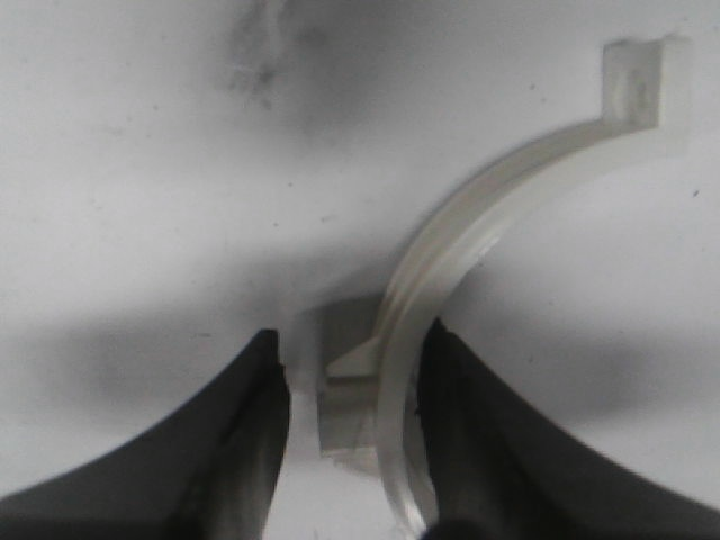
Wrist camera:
3D distance between point <172, 437> and point <267, 297>: 49 millimeters
deeper object, point <172, 437> vs point <235, 370>: point <235, 370>
camera depth of point <285, 297>: 124 millimeters
